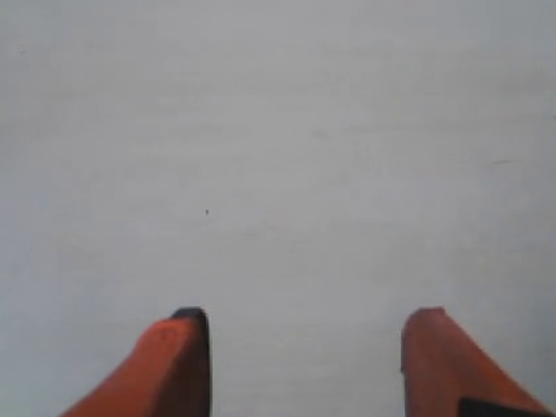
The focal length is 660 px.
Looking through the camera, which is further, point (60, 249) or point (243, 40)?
point (243, 40)

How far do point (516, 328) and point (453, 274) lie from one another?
4.3cm

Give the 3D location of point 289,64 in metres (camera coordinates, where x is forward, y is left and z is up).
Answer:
(0.402, -0.007, 0.089)

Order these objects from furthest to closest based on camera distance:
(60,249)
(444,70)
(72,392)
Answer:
1. (444,70)
2. (60,249)
3. (72,392)

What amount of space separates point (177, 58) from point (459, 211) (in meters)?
0.191

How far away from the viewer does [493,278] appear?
0.365 meters

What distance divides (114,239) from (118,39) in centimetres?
12.6

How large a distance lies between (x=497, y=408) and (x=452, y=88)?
1.138 feet

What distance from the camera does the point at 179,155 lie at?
0.376m

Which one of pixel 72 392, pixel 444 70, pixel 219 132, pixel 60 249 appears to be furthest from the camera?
pixel 444 70

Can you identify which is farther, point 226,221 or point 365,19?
point 365,19

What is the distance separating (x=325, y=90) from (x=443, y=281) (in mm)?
133

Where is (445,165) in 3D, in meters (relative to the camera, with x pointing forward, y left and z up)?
(0.387, -0.100, 0.026)

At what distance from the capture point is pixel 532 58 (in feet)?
1.372

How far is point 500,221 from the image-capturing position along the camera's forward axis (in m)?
0.377

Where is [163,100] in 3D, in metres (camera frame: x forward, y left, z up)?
(0.387, 0.067, 0.063)

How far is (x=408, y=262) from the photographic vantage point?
36.5 cm

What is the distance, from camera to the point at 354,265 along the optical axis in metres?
0.362

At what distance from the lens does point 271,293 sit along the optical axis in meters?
0.353

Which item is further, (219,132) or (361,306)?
(219,132)

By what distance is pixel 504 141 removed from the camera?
39.5 cm

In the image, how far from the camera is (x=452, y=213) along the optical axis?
377 millimetres

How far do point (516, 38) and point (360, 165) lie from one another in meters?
0.144
